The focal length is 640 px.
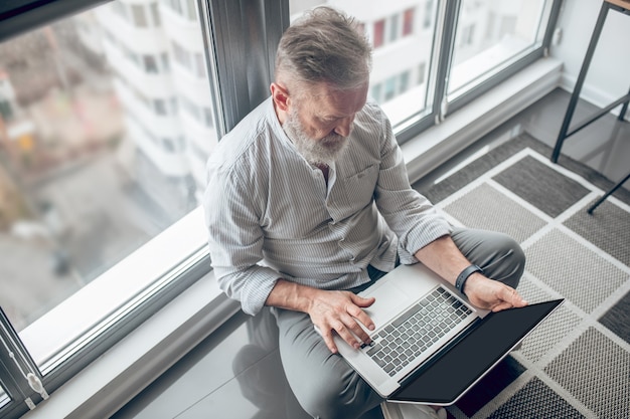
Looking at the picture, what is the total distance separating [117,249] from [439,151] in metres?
1.31

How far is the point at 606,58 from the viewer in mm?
2734

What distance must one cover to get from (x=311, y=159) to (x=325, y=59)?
0.85 ft

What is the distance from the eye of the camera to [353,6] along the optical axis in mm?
2203

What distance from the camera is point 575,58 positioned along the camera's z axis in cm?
286

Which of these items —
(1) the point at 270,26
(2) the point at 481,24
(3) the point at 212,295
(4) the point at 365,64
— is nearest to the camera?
(4) the point at 365,64

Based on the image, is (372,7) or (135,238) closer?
(135,238)

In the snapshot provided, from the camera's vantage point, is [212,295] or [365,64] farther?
[212,295]

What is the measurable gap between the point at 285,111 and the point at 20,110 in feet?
1.92

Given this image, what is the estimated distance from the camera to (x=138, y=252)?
1985 millimetres

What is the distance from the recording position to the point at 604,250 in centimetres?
225

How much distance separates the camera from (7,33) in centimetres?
127

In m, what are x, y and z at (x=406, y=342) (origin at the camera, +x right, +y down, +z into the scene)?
(0.22, 0.33, 1.58)

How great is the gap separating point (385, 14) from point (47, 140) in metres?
1.37

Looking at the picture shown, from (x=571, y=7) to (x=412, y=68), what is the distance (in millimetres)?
791

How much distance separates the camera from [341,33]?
141 centimetres

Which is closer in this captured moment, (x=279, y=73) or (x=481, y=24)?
(x=279, y=73)

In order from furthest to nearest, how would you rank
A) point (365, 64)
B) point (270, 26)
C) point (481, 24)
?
point (481, 24)
point (270, 26)
point (365, 64)

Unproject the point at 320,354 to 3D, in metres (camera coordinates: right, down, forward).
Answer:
(0.01, 0.36, 1.61)

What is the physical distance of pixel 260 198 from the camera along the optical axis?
5.22ft

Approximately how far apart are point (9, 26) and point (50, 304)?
32.4 inches

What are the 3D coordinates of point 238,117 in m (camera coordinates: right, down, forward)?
(-0.22, -0.26, 1.83)

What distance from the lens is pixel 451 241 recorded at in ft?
5.81
